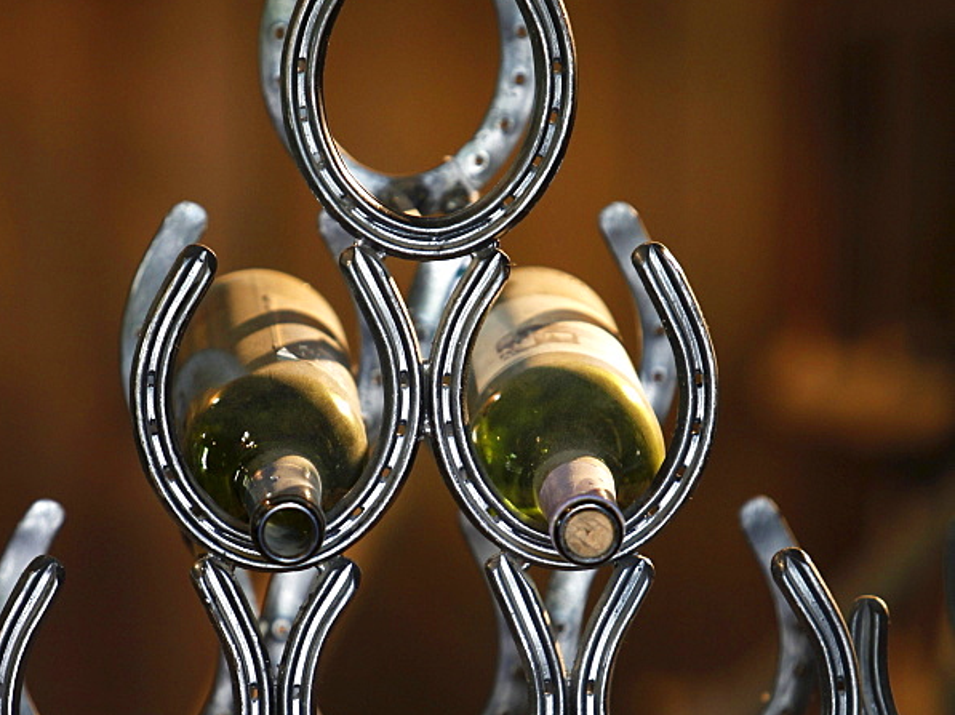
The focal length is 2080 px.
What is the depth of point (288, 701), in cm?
90.8
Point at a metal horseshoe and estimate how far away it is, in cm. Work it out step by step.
Location: (176, 467)
Edges: (135, 426), (419, 394)
Span in pixels = sqrt((419 - 135)^2 + (426 - 394)^2) = 286 px
True span ≈ 12.2 cm
Depth = focal length * true span / span in pixels = 2080 * 12.2 / 286 = 88.7 cm
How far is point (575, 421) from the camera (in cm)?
92.3
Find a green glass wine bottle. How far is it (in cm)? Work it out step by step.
Location: (562, 413)
Edges: (527, 266), (597, 560)
Span in pixels = sqrt((597 - 527)^2 + (560 - 266)^2) = 302 px
True span ≈ 13.5 cm
Depth = focal length * true span / span in pixels = 2080 * 13.5 / 302 = 93.0 cm
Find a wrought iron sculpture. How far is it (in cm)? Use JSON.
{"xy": [397, 427], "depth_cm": 89.6}
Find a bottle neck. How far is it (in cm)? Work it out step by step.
Location: (285, 509)
Edges: (280, 456), (291, 563)
Span in pixels = sqrt((291 - 280)^2 + (563 - 456)^2) = 108 px
True span ≈ 4.5 cm
Depth = focal length * true span / span in pixels = 2080 * 4.5 / 108 = 86.7 cm
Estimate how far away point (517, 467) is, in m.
0.936
